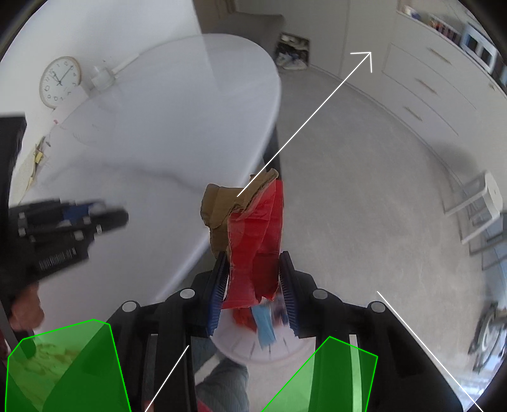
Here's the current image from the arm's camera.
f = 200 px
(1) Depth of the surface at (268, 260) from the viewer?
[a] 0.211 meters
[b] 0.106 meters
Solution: b
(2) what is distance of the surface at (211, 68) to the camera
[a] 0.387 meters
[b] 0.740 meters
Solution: a
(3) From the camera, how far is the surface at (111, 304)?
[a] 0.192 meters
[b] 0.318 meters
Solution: a
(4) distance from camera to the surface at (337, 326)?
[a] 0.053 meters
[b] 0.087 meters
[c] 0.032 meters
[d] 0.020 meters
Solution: a
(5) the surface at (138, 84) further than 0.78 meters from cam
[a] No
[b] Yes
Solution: a
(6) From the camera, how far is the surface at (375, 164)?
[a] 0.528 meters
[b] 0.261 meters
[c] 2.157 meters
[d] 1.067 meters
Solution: d
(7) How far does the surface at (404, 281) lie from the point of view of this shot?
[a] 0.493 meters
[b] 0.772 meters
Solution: b
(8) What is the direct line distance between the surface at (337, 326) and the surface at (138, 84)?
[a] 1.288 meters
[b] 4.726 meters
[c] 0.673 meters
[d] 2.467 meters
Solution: c
